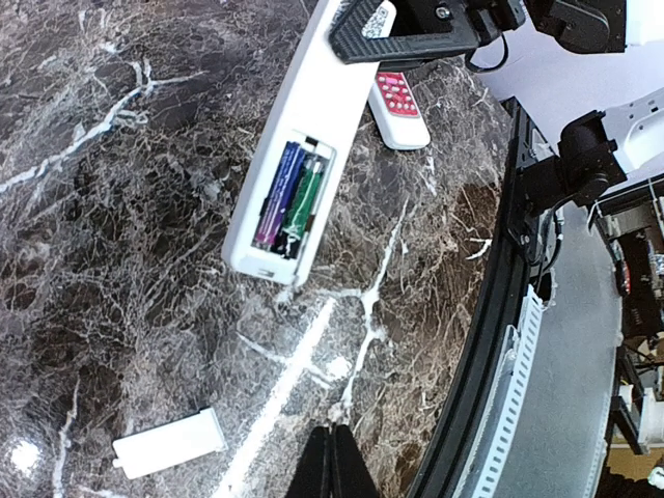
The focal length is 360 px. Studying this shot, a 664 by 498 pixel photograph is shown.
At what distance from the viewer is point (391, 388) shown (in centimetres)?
24.7

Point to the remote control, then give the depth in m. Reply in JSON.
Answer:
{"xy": [311, 108], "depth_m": 0.140}

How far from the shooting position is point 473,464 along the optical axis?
0.883 ft

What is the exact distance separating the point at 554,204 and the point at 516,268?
0.344 feet

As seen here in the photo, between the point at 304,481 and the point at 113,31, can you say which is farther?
the point at 113,31

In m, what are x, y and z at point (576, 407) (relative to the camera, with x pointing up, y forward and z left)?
(-0.235, 0.405, -0.380)

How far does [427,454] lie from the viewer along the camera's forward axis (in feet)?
0.818

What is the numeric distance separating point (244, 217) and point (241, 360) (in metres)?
0.101

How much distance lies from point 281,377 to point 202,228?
0.334 feet

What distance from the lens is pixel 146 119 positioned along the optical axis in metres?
0.201

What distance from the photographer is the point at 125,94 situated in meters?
0.196

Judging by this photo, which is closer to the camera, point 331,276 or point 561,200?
point 331,276

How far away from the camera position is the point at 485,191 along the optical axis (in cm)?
37.6

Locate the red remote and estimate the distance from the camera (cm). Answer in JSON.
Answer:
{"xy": [399, 102], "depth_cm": 30.8}

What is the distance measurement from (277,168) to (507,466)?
37.3 centimetres

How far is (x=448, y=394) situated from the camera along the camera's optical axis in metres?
0.275

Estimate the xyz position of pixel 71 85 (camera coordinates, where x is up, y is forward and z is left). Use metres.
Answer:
(0.108, 0.176, 0.166)

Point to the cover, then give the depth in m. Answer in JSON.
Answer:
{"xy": [169, 457], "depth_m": 0.161}

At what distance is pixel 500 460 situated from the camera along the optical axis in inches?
11.46

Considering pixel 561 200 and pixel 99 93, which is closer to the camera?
pixel 99 93
